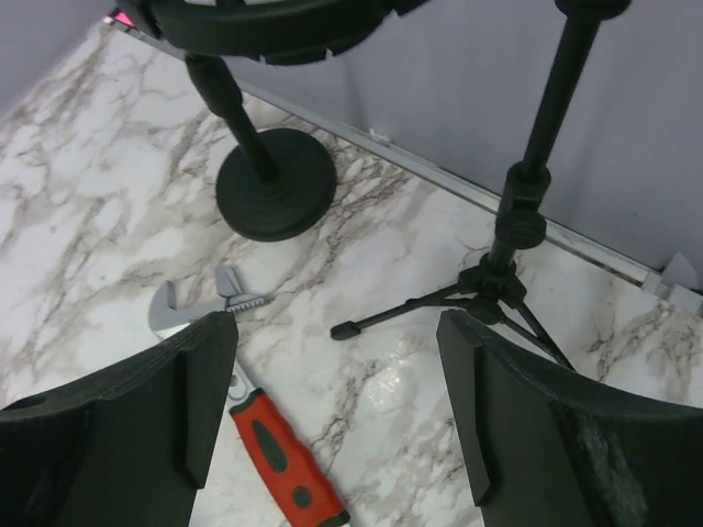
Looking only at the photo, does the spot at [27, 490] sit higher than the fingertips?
No.
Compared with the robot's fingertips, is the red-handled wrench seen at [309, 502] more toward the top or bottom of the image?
The red-handled wrench seen at [309, 502] is nearer the bottom of the image than the robot's fingertips.
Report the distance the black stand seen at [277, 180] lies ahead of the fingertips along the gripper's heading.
Estimated 8.4 in.
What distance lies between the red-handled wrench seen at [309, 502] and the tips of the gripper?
About 7.5 in.
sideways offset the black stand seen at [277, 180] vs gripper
Looks like 2.3 in left.
